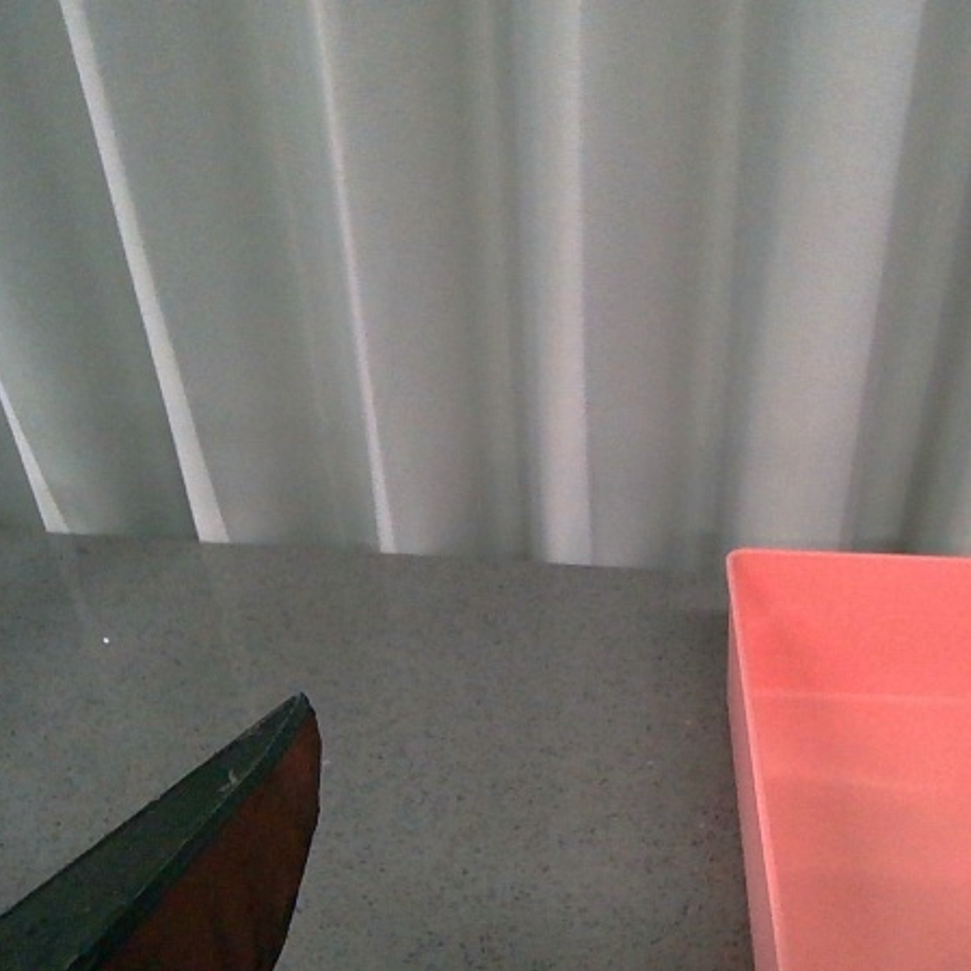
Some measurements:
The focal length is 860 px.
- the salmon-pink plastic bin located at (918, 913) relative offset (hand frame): 5.8 in right; 11.6 in down; 7.4 in forward
